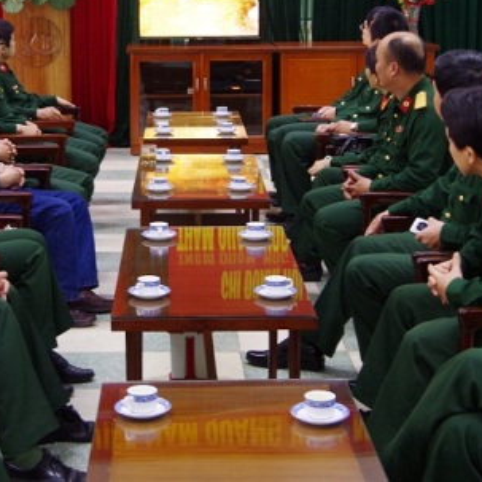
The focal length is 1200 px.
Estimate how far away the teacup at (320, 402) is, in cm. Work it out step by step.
Endpoints: (303, 401), (337, 402)
Physical size ≈ 7.9 cm
Size in the image = √((337 - 303)² + (402 - 401)²) = 34 px
Distance = focal length × physical size / size in the image = 1200 × 7.9 / 34 = 278.8 cm
